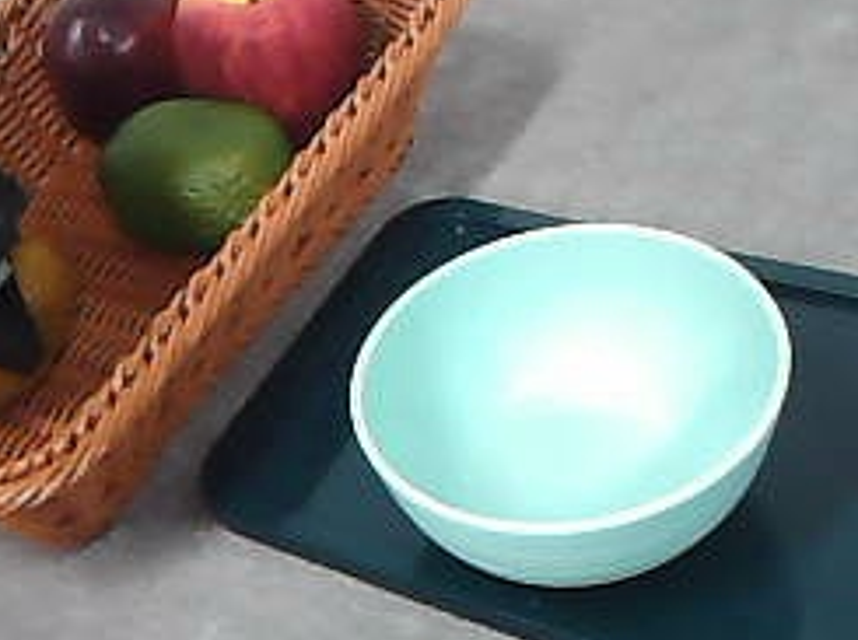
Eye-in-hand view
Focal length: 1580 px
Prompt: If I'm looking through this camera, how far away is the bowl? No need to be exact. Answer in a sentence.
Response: Its depth is about 491 mm.

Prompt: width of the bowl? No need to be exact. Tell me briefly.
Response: About 115 mm.

